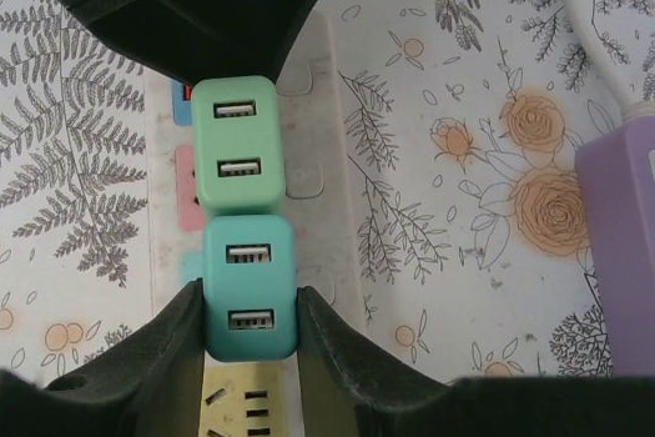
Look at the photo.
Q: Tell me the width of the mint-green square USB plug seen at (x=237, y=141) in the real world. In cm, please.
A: 2.5 cm
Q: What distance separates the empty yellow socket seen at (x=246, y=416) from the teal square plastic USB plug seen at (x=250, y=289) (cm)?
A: 6.2 cm
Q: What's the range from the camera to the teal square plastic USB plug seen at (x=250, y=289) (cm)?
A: 13.2 cm
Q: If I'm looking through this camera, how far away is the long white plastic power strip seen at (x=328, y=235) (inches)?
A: 7.2 in
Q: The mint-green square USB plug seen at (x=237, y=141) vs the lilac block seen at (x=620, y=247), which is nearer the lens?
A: the mint-green square USB plug
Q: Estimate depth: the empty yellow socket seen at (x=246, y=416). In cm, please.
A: 17.1 cm
